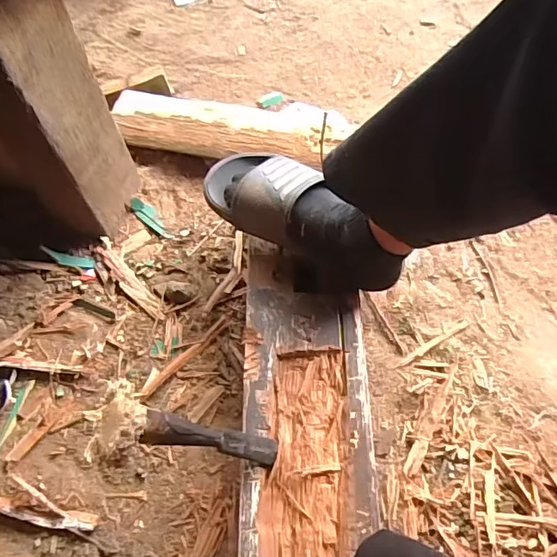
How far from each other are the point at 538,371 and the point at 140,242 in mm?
562

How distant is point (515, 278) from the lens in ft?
2.195

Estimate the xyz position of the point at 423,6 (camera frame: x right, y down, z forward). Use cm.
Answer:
(28.4, -53.4, 96.0)

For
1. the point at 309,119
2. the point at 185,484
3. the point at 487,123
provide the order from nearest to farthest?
the point at 487,123
the point at 185,484
the point at 309,119

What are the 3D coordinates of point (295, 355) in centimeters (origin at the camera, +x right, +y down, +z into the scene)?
(1.9, 8.8, 55.8)

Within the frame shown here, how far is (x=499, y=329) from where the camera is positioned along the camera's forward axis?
24.83 inches

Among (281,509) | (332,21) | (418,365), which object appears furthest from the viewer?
(332,21)

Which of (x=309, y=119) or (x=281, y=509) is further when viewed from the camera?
(x=309, y=119)

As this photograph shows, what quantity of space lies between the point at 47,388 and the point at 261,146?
45.2 cm

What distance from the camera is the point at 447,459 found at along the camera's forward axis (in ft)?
1.789

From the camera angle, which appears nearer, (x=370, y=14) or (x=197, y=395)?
(x=197, y=395)

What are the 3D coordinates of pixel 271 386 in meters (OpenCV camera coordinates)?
(-0.008, 0.119, 0.538)

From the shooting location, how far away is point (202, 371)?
61.0 centimetres

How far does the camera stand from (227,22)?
957 mm

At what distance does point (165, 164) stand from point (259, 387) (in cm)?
44.7

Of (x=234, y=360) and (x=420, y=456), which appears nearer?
(x=420, y=456)

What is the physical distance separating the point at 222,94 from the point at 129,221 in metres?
0.305

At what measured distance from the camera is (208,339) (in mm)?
629

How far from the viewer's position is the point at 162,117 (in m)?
0.770

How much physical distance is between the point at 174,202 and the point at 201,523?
45.2 cm

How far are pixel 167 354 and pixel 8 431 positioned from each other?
8.05 inches

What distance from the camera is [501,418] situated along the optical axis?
0.573 metres

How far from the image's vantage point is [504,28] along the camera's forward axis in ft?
0.840
